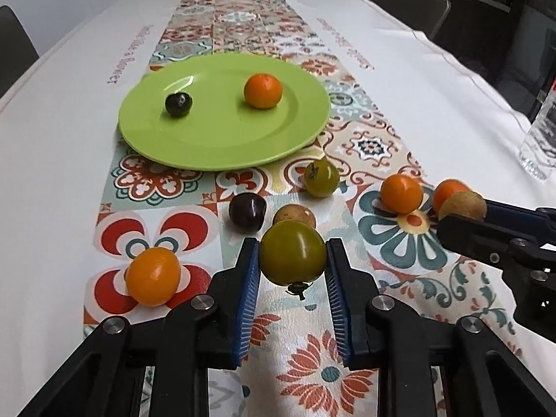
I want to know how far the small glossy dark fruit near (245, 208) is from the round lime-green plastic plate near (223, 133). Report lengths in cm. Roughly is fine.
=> ~10 cm.
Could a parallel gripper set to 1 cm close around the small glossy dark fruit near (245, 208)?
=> Nope.
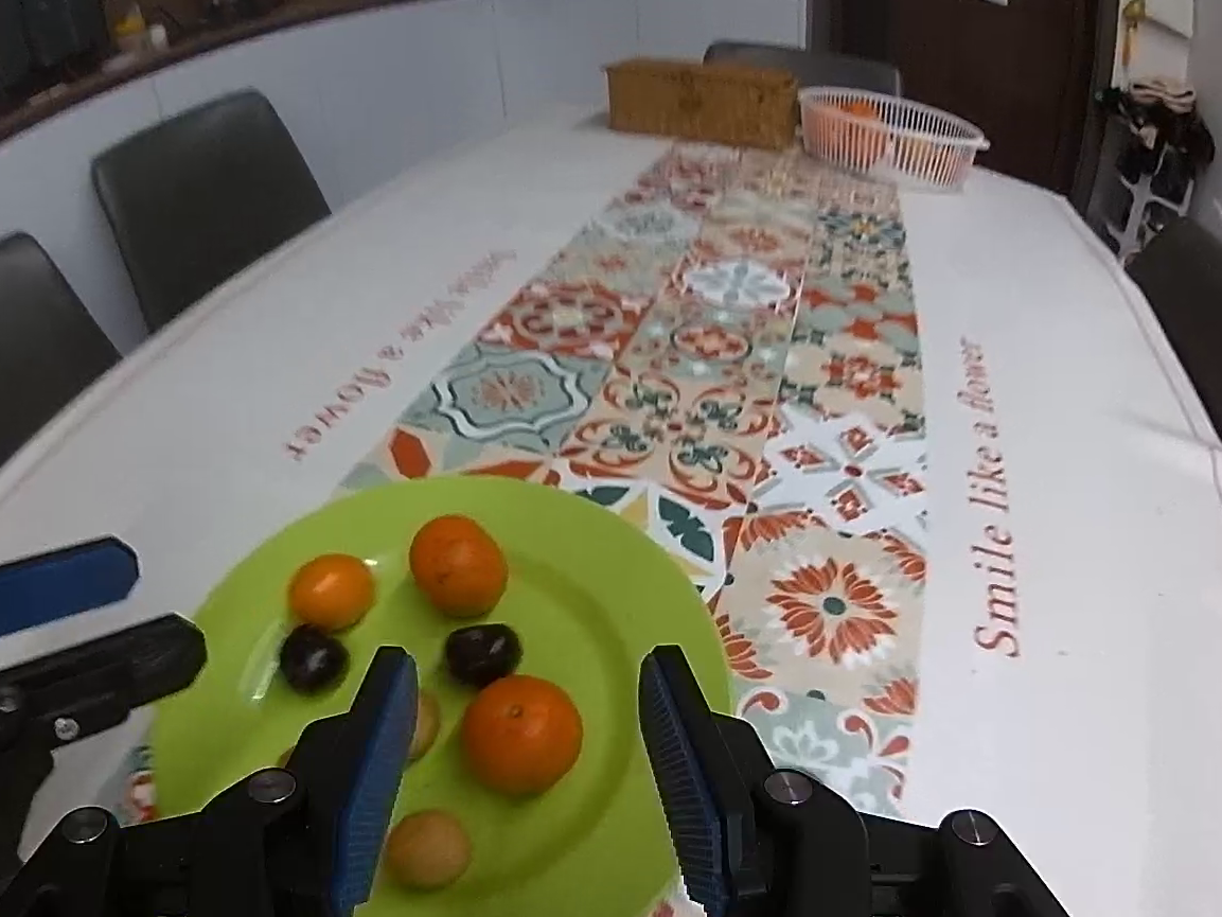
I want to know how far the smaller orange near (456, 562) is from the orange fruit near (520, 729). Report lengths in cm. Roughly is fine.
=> ~8 cm.
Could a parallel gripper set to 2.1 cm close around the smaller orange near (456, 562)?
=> Nope.
